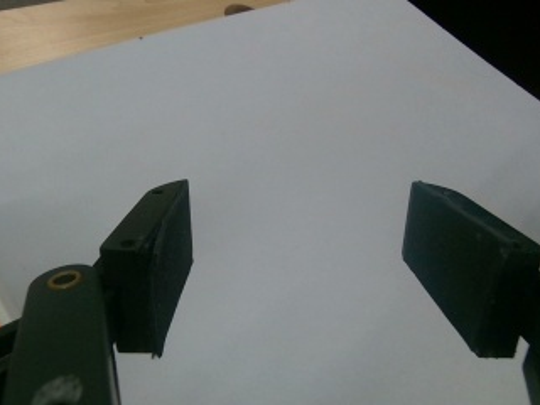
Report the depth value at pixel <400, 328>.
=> about 248 millimetres
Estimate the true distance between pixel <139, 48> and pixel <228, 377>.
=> about 284 millimetres
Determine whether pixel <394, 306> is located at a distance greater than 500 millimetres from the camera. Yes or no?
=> no
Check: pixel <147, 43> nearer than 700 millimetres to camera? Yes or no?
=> yes
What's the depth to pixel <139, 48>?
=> about 327 millimetres
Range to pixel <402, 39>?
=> about 459 millimetres
